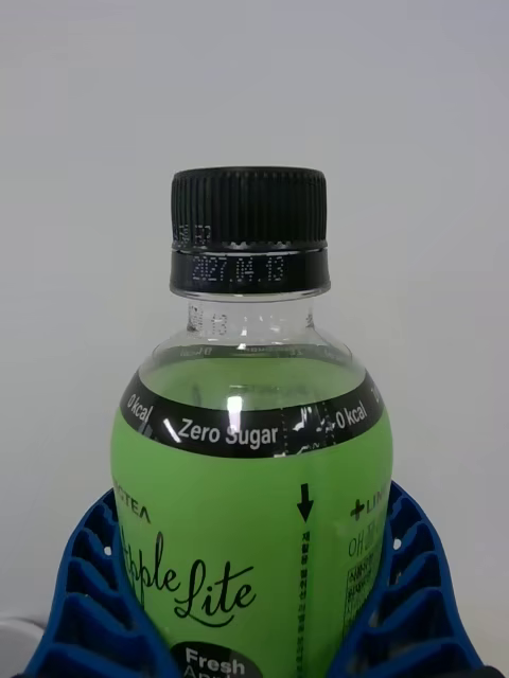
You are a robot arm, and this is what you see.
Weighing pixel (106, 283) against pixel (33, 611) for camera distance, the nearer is pixel (106, 283).
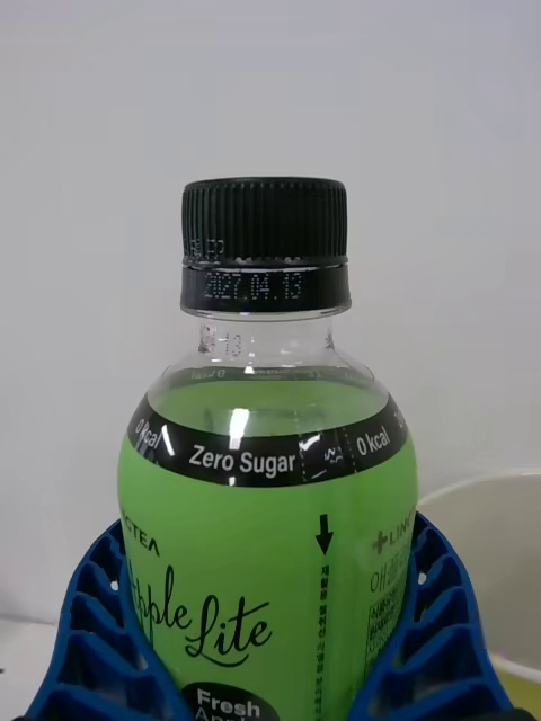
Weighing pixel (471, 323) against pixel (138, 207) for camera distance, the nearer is pixel (471, 323).
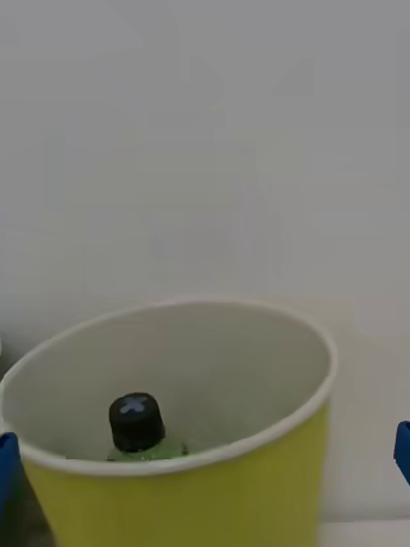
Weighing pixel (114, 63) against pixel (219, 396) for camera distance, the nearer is pixel (114, 63).
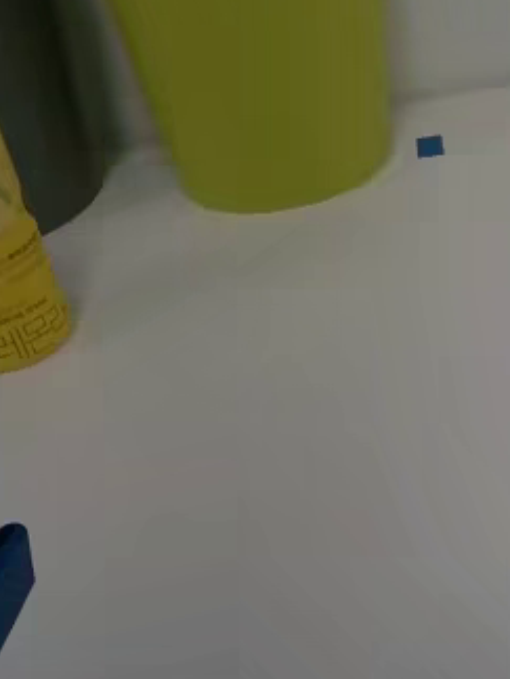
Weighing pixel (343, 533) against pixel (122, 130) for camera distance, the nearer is pixel (343, 533).
